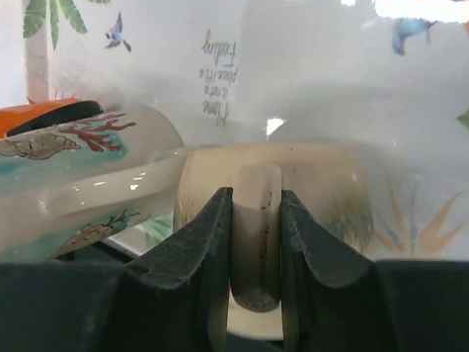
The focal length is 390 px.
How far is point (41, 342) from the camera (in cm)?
3.0
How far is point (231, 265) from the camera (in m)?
0.12
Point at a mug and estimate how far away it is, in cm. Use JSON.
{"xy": [36, 195], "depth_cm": 20.9}
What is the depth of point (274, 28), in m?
0.24
